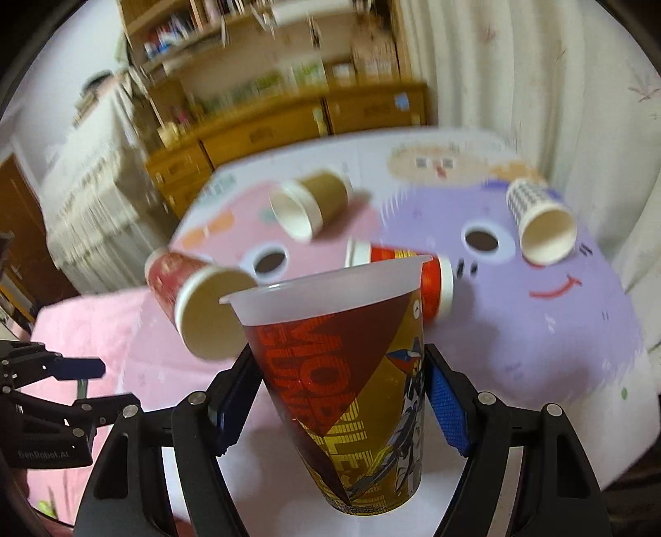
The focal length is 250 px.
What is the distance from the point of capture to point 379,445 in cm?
8.1

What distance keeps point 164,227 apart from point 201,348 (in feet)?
4.44

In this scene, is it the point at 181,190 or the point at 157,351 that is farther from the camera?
the point at 181,190

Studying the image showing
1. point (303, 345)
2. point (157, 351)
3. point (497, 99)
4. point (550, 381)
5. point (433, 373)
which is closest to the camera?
point (303, 345)

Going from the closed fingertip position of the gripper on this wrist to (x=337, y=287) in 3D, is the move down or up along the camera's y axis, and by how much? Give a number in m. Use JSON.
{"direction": "up", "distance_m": 0.035}

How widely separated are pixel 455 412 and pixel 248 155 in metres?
1.12

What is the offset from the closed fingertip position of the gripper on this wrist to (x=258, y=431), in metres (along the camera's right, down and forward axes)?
(-0.080, 0.104, 0.075)

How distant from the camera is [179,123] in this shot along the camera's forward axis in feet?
3.48

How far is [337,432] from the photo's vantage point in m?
0.08

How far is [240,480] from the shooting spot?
17.5 centimetres

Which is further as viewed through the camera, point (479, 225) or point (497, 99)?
point (497, 99)

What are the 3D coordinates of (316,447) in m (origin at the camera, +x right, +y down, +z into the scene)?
(-0.009, 0.062, 0.083)

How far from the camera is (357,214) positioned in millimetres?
370

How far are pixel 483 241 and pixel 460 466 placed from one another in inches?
10.53

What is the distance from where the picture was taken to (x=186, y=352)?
0.27 meters

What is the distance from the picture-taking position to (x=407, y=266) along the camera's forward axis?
0.08 meters

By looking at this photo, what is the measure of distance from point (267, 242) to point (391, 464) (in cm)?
34.4

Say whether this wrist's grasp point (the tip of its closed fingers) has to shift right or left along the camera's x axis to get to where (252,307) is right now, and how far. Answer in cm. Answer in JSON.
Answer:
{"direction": "left", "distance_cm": 3.0}

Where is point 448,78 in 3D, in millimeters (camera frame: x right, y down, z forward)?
(295, -567, 489)

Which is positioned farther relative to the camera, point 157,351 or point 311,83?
point 311,83

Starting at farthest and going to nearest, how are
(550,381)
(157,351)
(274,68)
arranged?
(274,68) > (157,351) > (550,381)

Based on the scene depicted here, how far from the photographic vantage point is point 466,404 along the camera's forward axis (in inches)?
2.74

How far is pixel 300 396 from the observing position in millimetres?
80

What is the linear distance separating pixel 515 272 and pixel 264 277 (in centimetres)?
32.0

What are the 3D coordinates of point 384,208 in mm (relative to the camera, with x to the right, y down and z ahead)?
(64, -112, 367)

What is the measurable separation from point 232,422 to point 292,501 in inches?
6.74

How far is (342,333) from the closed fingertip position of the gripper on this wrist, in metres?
0.06
